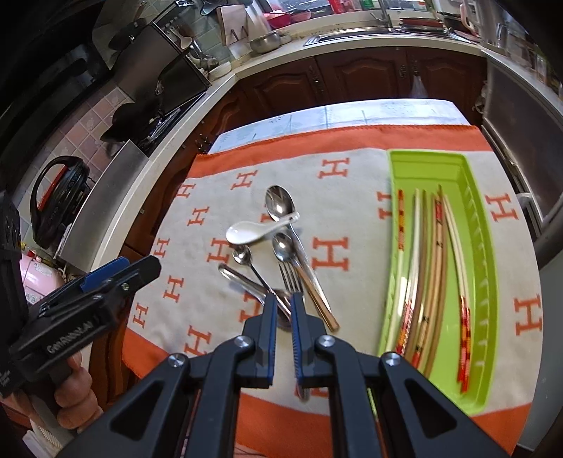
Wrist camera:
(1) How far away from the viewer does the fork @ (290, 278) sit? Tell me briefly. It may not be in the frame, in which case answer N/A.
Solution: From where the picture was taken, the fork @ (290, 278) is about 25.5 cm away.
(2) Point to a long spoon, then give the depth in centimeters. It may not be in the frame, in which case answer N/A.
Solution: (282, 211), 29.8 cm
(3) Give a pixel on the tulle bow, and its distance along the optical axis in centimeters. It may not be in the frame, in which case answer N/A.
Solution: N/A
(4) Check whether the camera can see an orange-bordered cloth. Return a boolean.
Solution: true
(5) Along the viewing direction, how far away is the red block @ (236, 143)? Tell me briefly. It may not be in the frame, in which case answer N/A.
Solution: N/A
